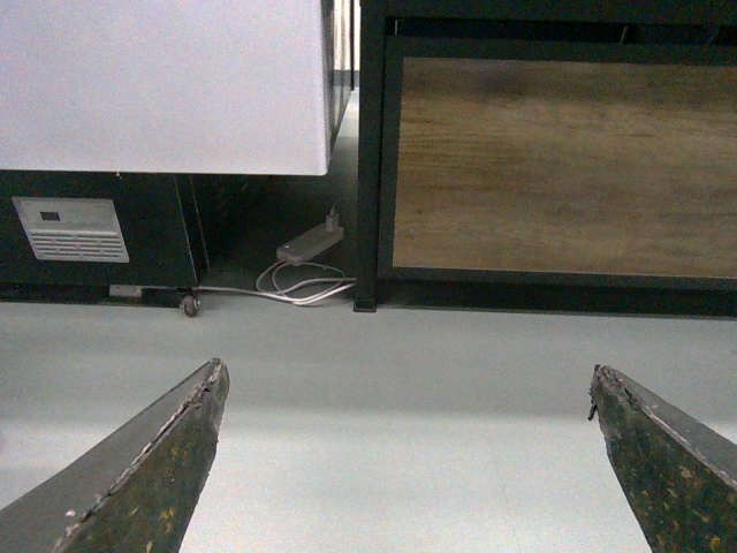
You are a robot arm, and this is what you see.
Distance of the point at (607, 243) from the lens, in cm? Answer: 94.4
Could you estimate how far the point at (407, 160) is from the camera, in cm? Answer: 85.8
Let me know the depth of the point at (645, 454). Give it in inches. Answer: 3.2
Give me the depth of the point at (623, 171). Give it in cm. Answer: 86.0
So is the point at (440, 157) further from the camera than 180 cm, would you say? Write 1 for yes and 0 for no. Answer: 0
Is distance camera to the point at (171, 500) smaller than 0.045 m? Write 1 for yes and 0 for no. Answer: 0
